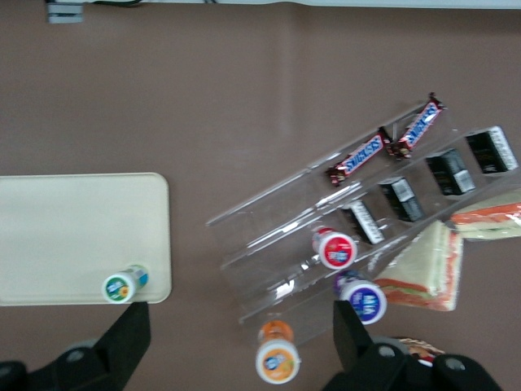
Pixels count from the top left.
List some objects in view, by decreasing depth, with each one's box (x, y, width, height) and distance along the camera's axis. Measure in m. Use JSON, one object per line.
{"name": "white tray", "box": [0, 173, 171, 132], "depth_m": 0.642}
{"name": "clear plastic tray", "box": [208, 121, 311, 224], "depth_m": 0.638}
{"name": "chocolate bar", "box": [379, 93, 67, 67], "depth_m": 0.596}
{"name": "chocolate bar", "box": [326, 134, 58, 53], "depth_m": 0.592}
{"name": "black box", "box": [466, 126, 52, 48], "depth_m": 0.515}
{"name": "black box", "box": [426, 148, 49, 48], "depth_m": 0.504}
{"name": "black box", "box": [342, 200, 43, 44], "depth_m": 0.498}
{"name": "black box", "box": [379, 177, 45, 45], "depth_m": 0.498}
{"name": "bottle with red lid", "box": [312, 226, 45, 44], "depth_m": 0.467}
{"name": "wrapped sandwich", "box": [451, 189, 70, 51], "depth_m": 0.429}
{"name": "bottle with blue lid", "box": [334, 270, 53, 55], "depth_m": 0.411}
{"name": "wrapped sandwich", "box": [374, 221, 88, 90], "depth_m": 0.409}
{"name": "bottle with orange cap", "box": [256, 320, 44, 64], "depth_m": 0.408}

